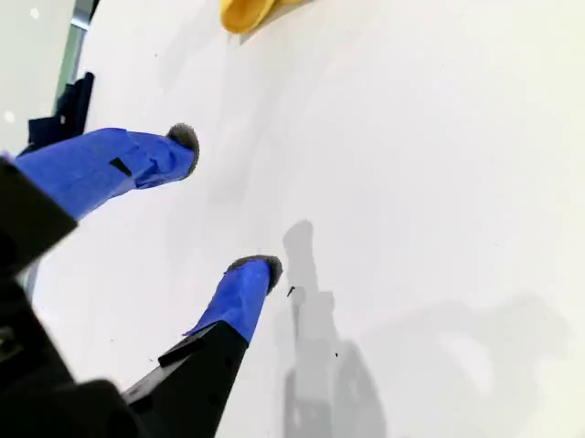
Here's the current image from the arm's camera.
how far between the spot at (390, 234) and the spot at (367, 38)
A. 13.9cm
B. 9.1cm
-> B.
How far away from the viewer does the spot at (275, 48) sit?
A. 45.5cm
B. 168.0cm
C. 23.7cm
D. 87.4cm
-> C.
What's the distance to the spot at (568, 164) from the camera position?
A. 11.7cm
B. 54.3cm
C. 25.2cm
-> A.
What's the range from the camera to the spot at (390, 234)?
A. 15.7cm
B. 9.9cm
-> A.
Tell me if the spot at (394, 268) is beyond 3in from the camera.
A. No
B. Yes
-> B.
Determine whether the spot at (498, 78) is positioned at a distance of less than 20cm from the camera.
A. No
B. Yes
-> B.
